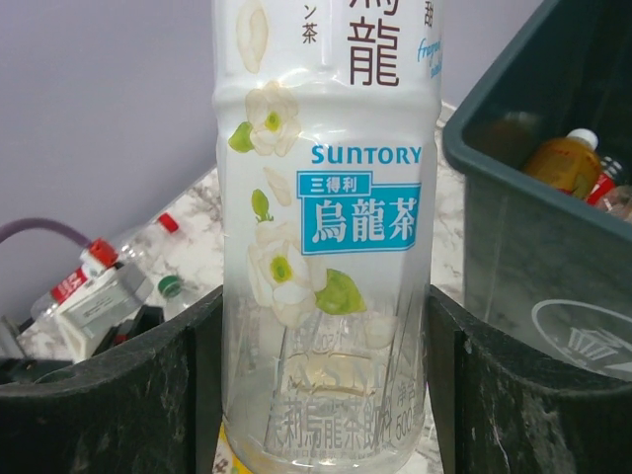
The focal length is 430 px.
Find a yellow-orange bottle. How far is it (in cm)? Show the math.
Pixel: (565, 163)
Edge pixels: (542, 144), (600, 173)
Span in pixels = √((600 − 542)² + (173 − 144)²) = 65 px
Real span ≈ 5.7 cm
Depth = focal length × real span / span in pixels = 430 × 5.7 / 65 = 37.7 cm
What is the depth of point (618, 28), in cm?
37.7
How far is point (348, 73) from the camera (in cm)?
9.2
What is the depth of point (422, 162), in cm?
10.4
